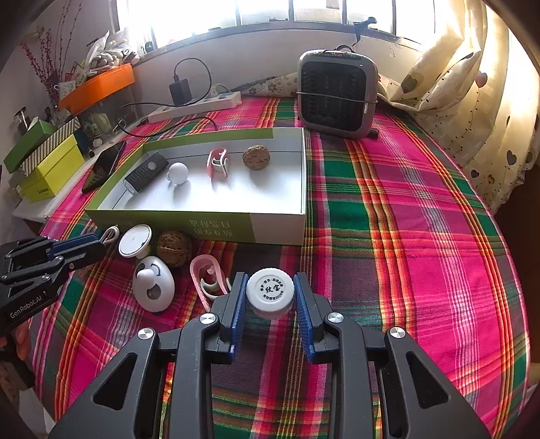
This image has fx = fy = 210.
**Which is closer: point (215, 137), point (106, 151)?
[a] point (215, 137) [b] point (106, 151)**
a

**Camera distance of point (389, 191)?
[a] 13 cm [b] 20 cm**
b

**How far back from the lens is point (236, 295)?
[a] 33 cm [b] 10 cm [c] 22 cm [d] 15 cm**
b

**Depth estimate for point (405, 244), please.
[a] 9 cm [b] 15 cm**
b

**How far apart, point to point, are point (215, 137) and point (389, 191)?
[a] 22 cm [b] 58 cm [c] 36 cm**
a

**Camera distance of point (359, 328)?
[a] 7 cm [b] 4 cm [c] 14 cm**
a

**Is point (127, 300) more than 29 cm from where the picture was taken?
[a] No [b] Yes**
a

